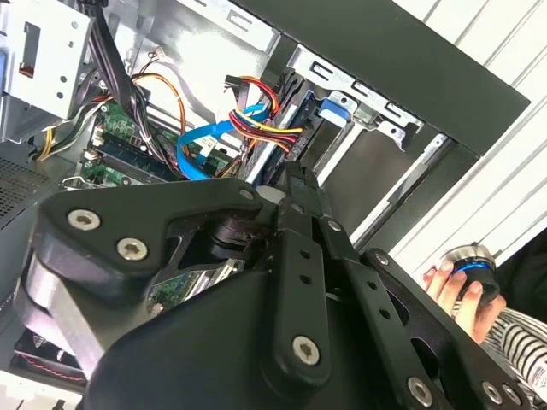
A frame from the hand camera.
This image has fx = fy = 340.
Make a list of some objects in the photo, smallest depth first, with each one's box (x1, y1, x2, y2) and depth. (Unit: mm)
black cable bundle: [79, 0, 134, 115], 215 mm
blue flat cable: [177, 104, 269, 180], 247 mm
black cable bundle: [74, 68, 99, 109], 264 mm
black cable bundle: [51, 104, 96, 152], 348 mm
multicolored wire bundle: [33, 128, 54, 161], 349 mm
green circuit board: [99, 103, 138, 140], 350 mm
green circuit board: [80, 163, 141, 187], 381 mm
green circuit board: [148, 271, 203, 312], 476 mm

